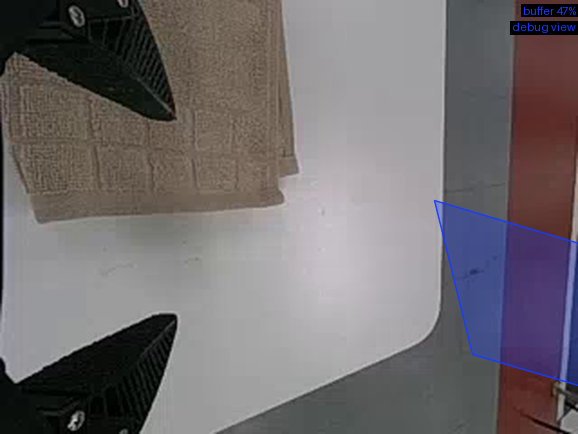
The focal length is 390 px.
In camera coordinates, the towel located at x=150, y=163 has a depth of 0.249 m.
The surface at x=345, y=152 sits 0.336 m from the camera.
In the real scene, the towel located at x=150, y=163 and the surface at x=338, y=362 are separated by 0.241 m, point to point.
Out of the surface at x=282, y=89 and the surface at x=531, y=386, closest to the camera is the surface at x=282, y=89.
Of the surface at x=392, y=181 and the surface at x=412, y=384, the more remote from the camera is the surface at x=412, y=384.
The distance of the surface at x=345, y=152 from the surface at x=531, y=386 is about 2.754 m.
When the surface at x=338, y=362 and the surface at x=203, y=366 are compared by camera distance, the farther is the surface at x=338, y=362.
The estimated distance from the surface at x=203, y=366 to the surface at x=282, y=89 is 0.211 m.
